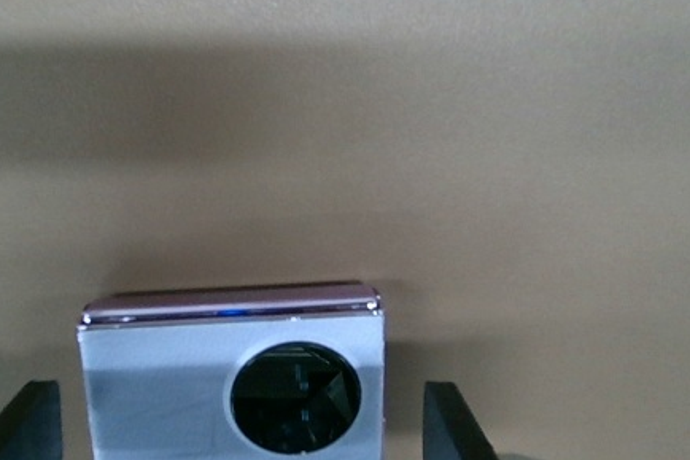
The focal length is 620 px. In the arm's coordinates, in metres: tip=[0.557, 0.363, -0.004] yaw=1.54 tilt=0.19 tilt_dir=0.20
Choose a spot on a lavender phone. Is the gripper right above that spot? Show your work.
Lavender phone: at (229, 413)
Spot straight below the gripper: (242, 396)
Gap right in the image ≈ -0.003 m
Gap up in the image ≈ 0.005 m, ignoring height (the point only appears below the landing spot because of the viewpoint)
Image right, in the arm's axes = (cos(yaw), sin(yaw)) = (cos(1.54), sin(1.54)) = (0.031, 1.000)
Image up, in the arm's axes = (-sin(yaw), cos(yaw)) = (-1.000, 0.031)
Move = gap right × image right + gap up × image up = -0.003 × (0.031, 1.000) + 0.005 × (-1.000, 0.031) = (-0.005, -0.003) m
New position = tip + move = (0.557, 0.363) + (-0.005, -0.003) = (0.552, 0.360) m
Distance to move = √((-0.005)² + (-0.003)²) = 0.006 m
Lined up (within 0.02 m)? 0.006 < 0.02, so yes
